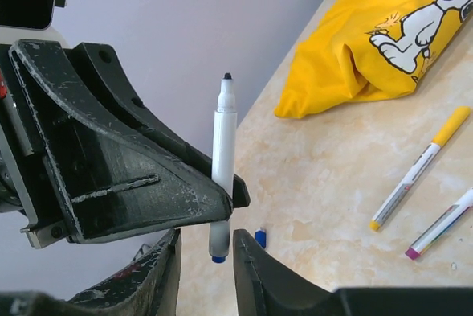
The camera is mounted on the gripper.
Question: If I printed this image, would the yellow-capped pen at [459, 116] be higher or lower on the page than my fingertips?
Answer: In the image, the yellow-capped pen at [459, 116] appears higher than the fingertips.

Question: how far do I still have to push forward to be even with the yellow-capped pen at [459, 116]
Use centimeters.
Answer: 16.3 cm from the fingertips.

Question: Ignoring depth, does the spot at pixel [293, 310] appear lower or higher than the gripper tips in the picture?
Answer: The spot at pixel [293, 310] is lower in the picture.

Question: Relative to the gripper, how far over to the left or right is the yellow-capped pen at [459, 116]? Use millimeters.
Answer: About 232 mm right.

